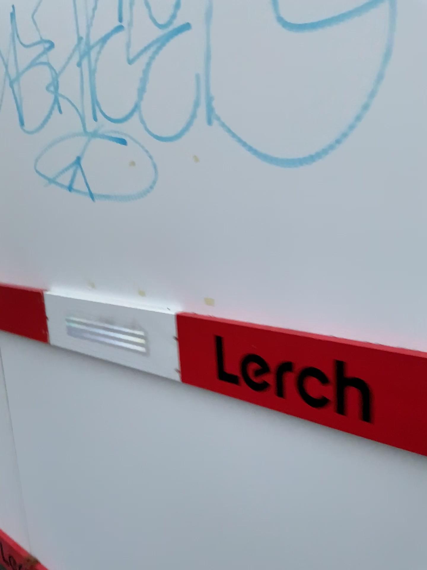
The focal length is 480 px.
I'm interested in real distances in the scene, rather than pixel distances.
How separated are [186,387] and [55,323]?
461 mm

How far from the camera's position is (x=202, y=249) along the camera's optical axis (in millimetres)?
885

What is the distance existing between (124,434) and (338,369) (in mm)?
650

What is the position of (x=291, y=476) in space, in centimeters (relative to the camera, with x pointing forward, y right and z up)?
(85, 14, -35)

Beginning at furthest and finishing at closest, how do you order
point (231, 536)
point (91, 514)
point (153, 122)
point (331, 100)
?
1. point (91, 514)
2. point (231, 536)
3. point (153, 122)
4. point (331, 100)

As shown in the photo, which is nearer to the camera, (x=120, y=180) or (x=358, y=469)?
(x=358, y=469)

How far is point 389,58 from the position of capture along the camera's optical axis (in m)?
0.61

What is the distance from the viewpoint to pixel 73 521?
1.42m

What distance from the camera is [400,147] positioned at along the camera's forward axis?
0.62 m

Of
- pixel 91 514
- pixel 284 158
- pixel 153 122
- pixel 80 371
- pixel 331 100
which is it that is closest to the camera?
pixel 331 100

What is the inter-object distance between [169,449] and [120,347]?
0.83 feet

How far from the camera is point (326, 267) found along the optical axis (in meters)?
0.72

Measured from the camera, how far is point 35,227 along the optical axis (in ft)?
4.16

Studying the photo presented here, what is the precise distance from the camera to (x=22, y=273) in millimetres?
1360

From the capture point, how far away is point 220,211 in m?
0.84

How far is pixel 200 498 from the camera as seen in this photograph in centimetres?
103

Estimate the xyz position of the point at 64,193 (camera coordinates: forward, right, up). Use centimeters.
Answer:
(115, -36, 21)

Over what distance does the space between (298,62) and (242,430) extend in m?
0.64

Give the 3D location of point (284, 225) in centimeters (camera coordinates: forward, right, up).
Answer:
(76, 12, 9)

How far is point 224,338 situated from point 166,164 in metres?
0.35

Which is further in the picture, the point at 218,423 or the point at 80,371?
the point at 80,371

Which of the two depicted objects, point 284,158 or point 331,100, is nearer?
point 331,100

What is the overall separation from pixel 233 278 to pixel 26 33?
31.8 inches
